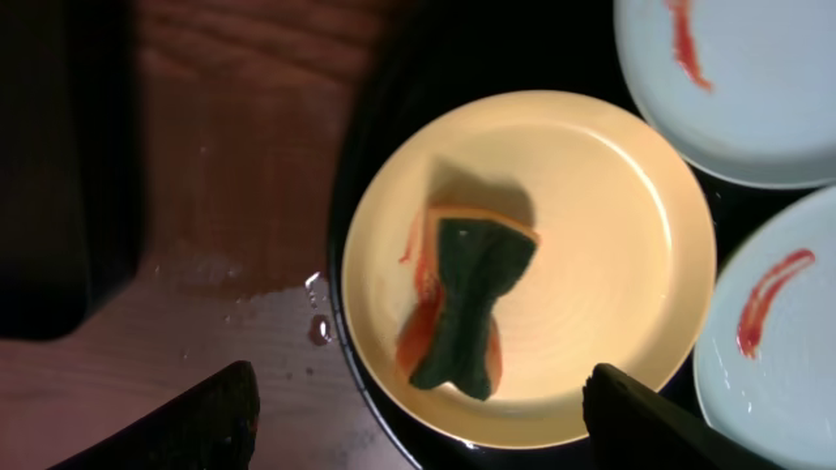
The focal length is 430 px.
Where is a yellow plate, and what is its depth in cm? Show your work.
Pixel: (546, 157)
Edges: (368, 367), (686, 166)
Apparent size = sqrt((686 - 368)**2 + (367 - 166)**2) = 376 px
Real size ~ 18.2 cm
Distance = focal length * real size / apparent size = 430 * 18.2 / 376 = 20.8 cm
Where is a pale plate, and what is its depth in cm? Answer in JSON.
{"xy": [767, 393], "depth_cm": 24.0}
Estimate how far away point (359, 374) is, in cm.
21.9
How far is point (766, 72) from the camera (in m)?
0.20
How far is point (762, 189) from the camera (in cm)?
21.9
